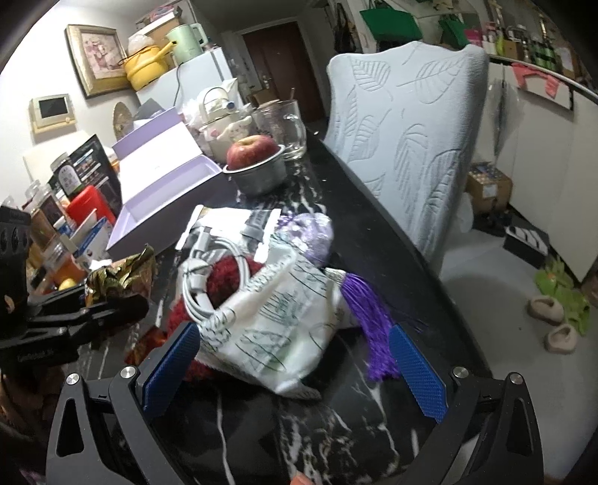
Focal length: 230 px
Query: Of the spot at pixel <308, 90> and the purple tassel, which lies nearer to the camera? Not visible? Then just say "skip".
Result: purple tassel
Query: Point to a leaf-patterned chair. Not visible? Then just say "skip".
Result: <407, 123>
